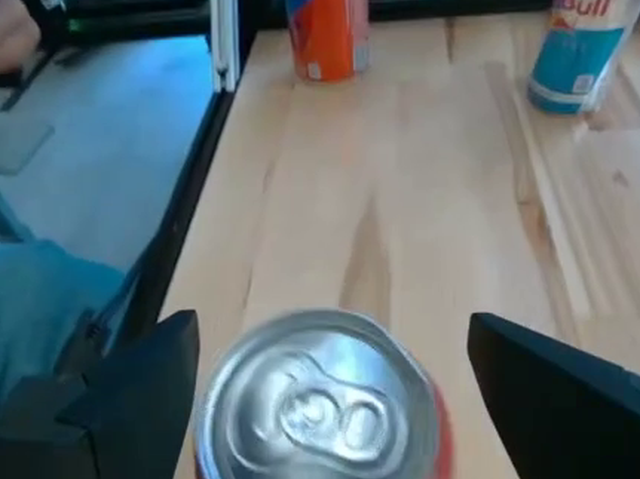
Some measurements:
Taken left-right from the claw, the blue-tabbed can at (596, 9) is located seventeen centimetres right.
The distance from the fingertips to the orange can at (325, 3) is thirty-two centimetres.
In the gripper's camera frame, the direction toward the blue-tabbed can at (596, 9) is up.
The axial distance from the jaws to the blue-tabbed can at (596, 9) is twenty-two centimetres.
